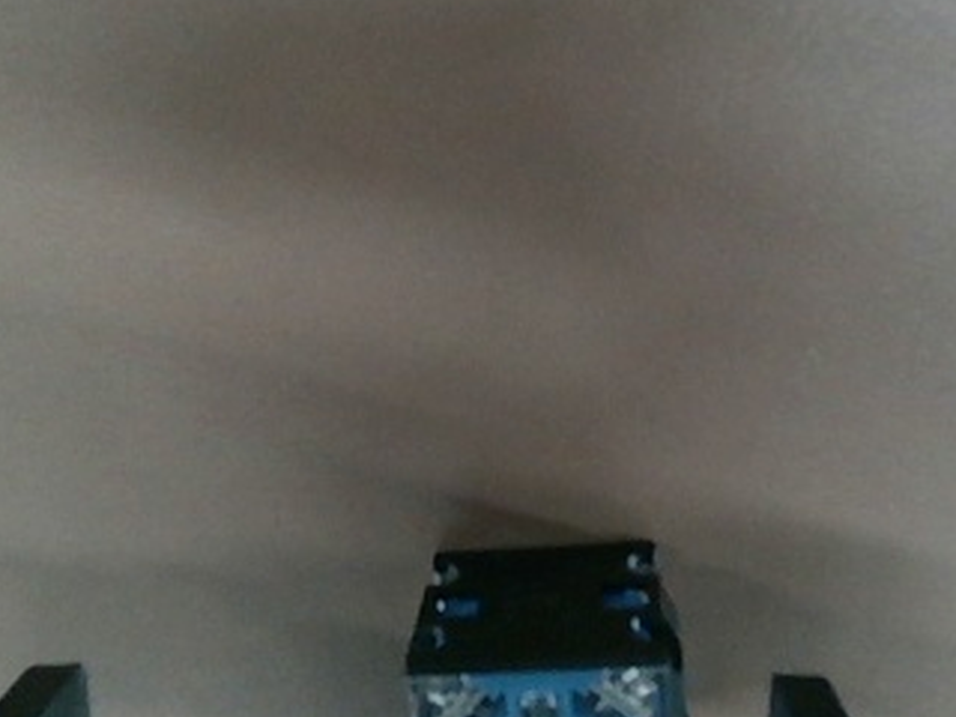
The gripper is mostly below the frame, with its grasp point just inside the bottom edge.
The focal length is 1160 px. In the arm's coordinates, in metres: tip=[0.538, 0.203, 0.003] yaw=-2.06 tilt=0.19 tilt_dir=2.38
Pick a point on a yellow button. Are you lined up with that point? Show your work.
Yellow button: at (548, 709)
Going straight down, the gripper lands at: (439, 700)
Gap right in the picture ≈ 0.016 m
Gap up in the picture ≈ 0.013 m
Picture right, in the arm's axes = (cos(yaw), sin(yaw)) = (cos(-2.06), sin(-2.06)) = (-0.470, -0.883)
Picture up, in the arm's axes = (-sin(yaw), cos(yaw)) = (0.883, -0.470)
Move = gap right × picture right + gap up × picture up = 0.016 × (-0.470, -0.883) + 0.013 × (0.883, -0.470) = (0.004, -0.020) m
Target = tip + move = (0.538, 0.203) + (0.004, -0.020) = (0.542, 0.183) m
Length of the move = √(0.004² + (-0.020)²) = 0.02040 m
Lined up (within 0.02 m)? 0.02040 ≥ 0.02, so no
